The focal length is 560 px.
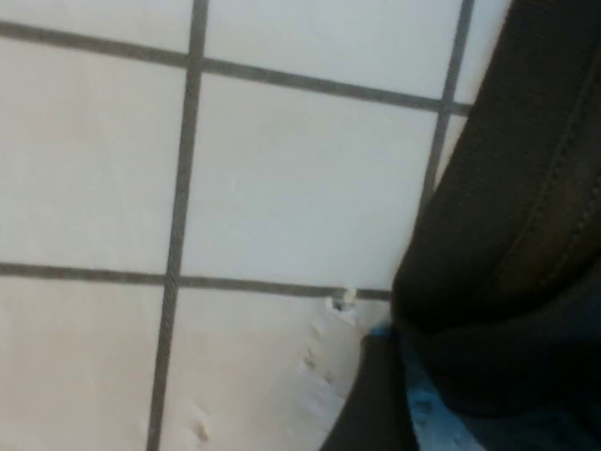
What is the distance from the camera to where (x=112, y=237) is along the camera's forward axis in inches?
4.01

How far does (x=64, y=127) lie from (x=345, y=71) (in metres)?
0.049

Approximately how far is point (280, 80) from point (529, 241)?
58mm

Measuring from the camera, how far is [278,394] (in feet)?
0.387

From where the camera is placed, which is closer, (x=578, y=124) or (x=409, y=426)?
(x=409, y=426)

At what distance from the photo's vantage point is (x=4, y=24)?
9.0 centimetres

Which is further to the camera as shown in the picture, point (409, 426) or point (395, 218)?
point (395, 218)

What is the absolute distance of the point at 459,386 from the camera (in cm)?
12.0

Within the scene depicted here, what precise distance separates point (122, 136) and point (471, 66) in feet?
0.214

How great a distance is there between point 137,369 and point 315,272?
3.9 cm

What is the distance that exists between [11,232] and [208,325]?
3.8 cm

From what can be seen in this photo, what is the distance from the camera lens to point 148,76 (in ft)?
0.315

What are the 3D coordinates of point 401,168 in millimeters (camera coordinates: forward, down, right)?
(110, -11, 20)

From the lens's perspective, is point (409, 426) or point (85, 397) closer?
point (409, 426)

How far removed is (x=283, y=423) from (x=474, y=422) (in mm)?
41

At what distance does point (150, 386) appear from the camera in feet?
0.365

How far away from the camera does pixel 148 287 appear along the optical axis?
4.16 inches

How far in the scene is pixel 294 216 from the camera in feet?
0.354

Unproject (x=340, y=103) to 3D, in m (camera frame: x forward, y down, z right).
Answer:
(0.104, -0.022, 0.007)

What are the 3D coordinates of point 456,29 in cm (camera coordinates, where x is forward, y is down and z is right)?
(10.5, -3.6, 2.9)

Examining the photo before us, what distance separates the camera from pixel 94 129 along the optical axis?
97 mm
